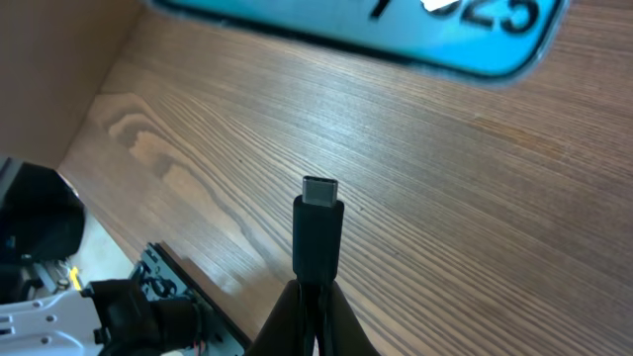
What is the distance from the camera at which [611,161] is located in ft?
0.928

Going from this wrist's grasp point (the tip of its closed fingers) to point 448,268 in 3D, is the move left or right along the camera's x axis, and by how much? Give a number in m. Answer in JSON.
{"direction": "right", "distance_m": 0.136}

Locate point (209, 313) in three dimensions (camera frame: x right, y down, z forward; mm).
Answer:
(-132, 173, 405)

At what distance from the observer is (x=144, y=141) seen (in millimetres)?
583

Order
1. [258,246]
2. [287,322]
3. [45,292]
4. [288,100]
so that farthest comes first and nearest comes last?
1. [45,292]
2. [288,100]
3. [258,246]
4. [287,322]

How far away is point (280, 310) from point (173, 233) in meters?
0.480

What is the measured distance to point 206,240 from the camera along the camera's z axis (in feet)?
1.531

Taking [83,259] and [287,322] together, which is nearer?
[287,322]

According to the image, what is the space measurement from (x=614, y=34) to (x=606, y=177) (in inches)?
5.59

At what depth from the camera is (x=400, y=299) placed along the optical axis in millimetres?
334

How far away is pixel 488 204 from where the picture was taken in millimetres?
318

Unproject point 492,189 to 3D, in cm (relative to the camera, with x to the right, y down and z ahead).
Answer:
(17.9, 1.2, 31.9)

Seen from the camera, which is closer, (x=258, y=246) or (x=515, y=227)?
(x=515, y=227)

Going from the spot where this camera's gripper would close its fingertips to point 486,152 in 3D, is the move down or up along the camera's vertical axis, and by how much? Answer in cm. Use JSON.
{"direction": "up", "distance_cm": 6.0}

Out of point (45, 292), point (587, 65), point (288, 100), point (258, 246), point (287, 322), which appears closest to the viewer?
point (287, 322)

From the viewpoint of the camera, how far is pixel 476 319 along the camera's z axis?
11.80 inches

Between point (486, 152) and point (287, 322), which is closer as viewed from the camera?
point (287, 322)

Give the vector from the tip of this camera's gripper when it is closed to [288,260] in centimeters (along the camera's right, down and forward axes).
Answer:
(-3.1, 6.9, 30.6)

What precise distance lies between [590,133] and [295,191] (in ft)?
1.027

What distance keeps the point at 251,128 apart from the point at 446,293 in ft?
1.094

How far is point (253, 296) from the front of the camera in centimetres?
41.2

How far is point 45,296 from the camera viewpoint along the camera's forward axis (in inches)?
71.77

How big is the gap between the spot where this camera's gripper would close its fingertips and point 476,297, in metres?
0.273

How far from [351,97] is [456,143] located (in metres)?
0.143

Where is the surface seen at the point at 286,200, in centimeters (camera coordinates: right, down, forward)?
(-3.5, 3.0, 42.2)

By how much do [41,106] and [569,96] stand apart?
2.841 ft

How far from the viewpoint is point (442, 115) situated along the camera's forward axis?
35.9 cm
